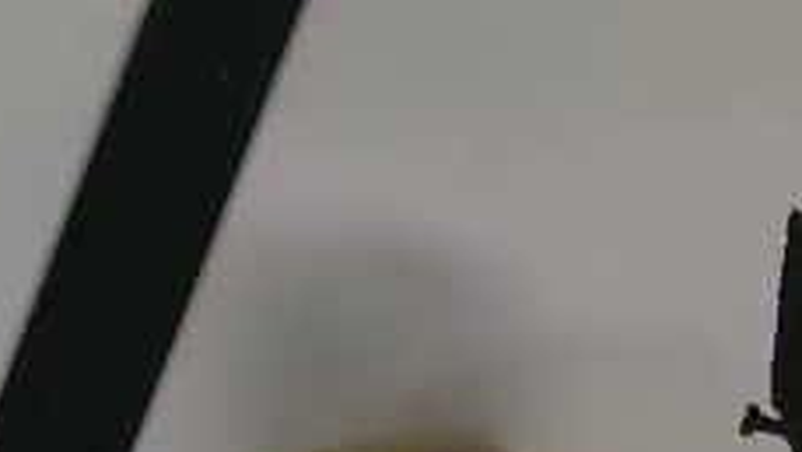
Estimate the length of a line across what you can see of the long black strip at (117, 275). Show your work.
Physical size ≈ 2.4 cm
Edge pixels: (53, 251), (187, 302)
Size in the image = √((187 − 53)² + (302 − 251)²) = 143 px
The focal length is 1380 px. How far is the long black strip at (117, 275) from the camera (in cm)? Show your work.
Distance from the camera = focal length × physical size ÷ size in the image = 1380 × 2.4 ÷ 143 = 23.2 cm
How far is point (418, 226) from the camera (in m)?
0.24
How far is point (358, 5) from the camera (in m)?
0.24
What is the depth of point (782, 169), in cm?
25.5
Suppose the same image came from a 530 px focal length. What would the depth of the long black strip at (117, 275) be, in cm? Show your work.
Distance from the camera = focal length × physical size ÷ size in the image = 530 × 2.4 ÷ 143 = 8.9 cm
